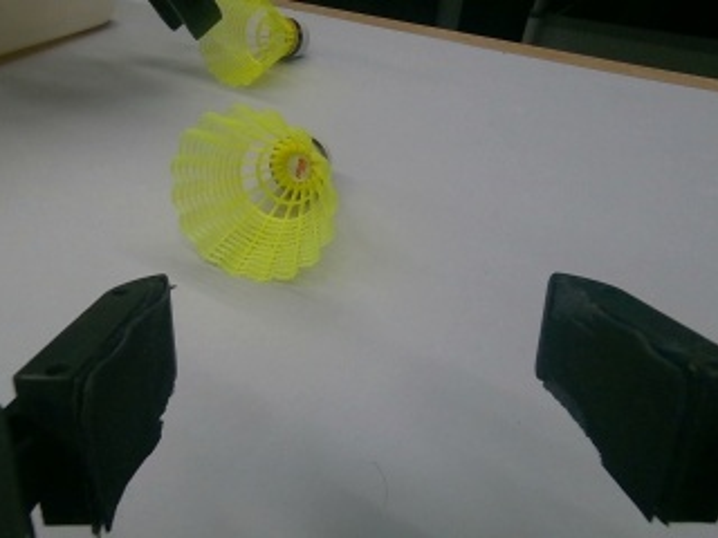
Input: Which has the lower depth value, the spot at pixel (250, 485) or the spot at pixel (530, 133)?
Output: spot at pixel (250, 485)
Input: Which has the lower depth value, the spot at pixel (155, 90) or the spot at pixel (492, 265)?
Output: spot at pixel (492, 265)
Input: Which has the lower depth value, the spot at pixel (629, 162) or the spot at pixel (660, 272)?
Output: spot at pixel (660, 272)
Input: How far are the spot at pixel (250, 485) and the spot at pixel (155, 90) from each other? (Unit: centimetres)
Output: 27
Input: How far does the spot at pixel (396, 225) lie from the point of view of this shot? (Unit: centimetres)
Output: 22
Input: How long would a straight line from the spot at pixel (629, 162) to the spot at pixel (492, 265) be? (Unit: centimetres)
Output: 13
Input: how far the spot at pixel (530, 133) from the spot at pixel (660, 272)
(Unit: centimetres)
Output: 12
